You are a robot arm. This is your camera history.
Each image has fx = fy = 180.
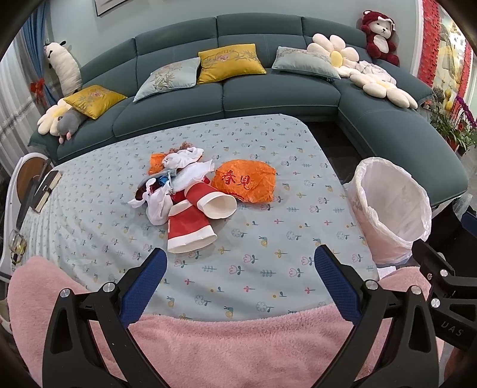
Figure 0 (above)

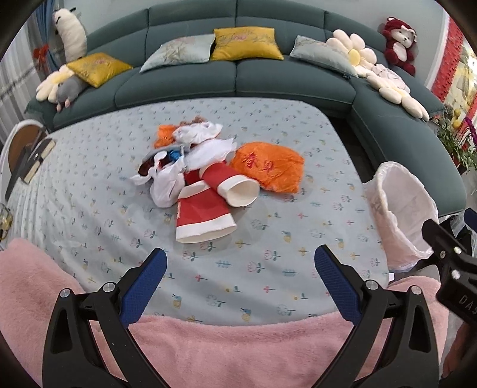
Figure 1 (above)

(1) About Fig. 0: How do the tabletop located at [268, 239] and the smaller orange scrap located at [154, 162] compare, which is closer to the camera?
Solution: The tabletop.
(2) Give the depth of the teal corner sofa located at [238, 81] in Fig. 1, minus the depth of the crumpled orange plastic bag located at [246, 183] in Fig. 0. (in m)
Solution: 0.432 m.
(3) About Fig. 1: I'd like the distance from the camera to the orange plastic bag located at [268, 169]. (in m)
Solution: 0.331 m.
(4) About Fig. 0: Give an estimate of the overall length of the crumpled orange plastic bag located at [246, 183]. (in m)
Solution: 0.130 m.
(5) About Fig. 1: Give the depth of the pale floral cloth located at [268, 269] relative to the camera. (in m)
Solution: 0.252 m.
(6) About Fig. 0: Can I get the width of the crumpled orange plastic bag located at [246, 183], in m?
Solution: 0.089 m.
